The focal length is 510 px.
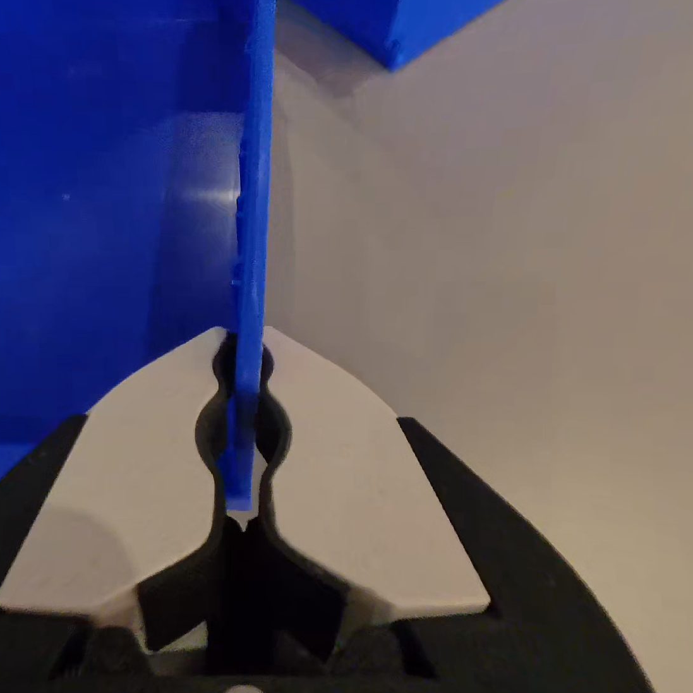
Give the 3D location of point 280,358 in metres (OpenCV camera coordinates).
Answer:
(-0.016, 0.003, 0.112)

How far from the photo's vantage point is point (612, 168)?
0.276m

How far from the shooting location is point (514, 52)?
1.008ft

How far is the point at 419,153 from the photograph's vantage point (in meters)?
0.270

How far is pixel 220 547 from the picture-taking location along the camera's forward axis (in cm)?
7.1

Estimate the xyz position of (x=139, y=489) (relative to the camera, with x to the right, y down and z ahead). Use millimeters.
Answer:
(-33, 23, 74)

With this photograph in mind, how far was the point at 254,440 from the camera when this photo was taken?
10.9cm

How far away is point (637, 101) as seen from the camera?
298mm

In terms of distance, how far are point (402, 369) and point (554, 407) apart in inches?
2.32

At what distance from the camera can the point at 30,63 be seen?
26.6cm

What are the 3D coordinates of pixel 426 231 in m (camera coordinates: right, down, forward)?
(0.033, -0.051, 0.249)

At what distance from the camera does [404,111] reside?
0.923ft

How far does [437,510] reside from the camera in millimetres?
81
